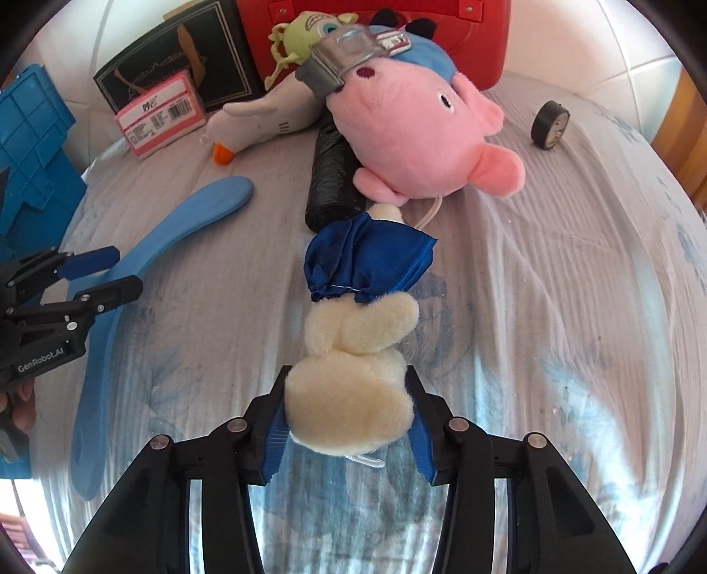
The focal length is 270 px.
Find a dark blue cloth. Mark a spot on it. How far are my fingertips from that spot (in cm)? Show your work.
Where the fingertips would meet: pixel (351, 375), depth ~ 12.9 cm
Dark blue cloth: pixel (371, 261), depth ~ 10.1 cm
Forward = object depth - fingertip depth = 10.1 - 12.9 = -2.8 cm
Right of the fingertips ~ 0.8 cm
Down from the fingertips ~ -5.1 cm
Straight-line distance = sqrt(forward**2 + right**2 + down**2) = sqrt((-2.8)**2 + 0.8**2 + (-5.1)**2) = 5.9 cm
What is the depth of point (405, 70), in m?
0.090
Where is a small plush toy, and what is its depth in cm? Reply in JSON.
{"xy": [354, 398], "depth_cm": 8.2}
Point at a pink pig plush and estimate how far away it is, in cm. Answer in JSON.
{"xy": [416, 128], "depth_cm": 10.2}
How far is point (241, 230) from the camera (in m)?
0.182
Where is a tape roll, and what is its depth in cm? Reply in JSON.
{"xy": [550, 126], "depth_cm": 16.0}
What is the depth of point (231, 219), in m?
0.188
